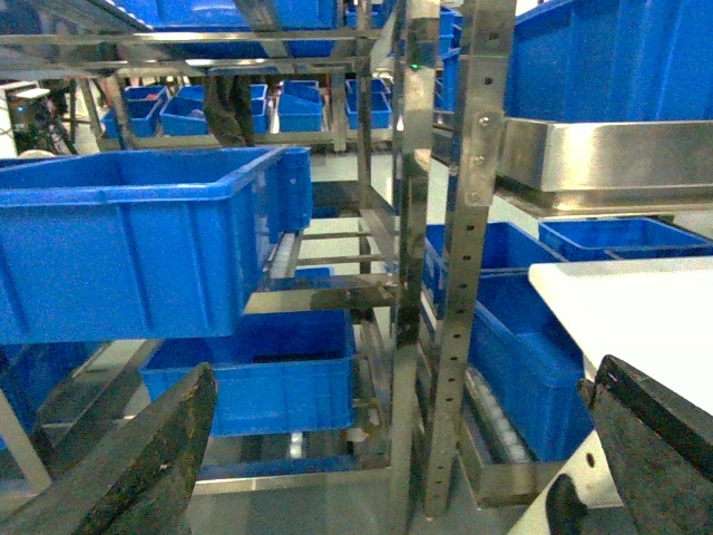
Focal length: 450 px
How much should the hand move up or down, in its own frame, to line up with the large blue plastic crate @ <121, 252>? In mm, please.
136 down
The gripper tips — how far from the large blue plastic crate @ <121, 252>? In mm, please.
439
